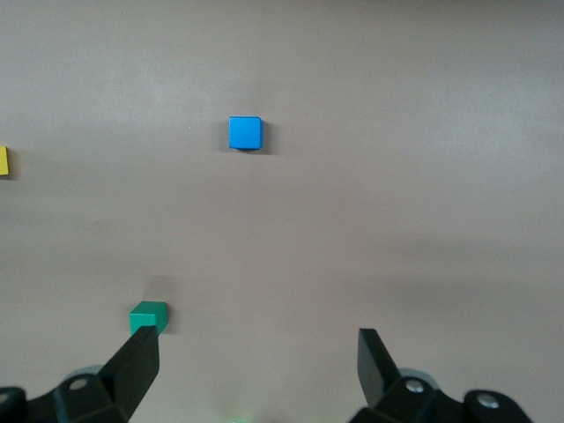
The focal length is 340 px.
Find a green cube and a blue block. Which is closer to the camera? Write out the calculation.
Green cube: pixel (150, 313), depth ≈ 61.1 cm
Blue block: pixel (245, 128), depth ≈ 53.3 cm
Comparison: 53.3 < 61.1
Answer: blue block
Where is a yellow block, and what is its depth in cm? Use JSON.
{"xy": [4, 171], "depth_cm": 60.5}
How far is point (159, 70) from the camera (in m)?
0.572
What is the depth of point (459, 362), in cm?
65.0
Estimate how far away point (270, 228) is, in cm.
61.7
